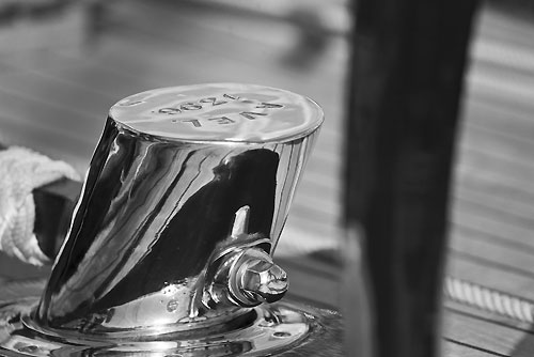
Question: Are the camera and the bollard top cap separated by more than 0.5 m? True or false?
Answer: True.

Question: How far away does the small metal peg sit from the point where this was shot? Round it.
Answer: 0.95 m.

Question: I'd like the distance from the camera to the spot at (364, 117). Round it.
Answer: 0.61 m.

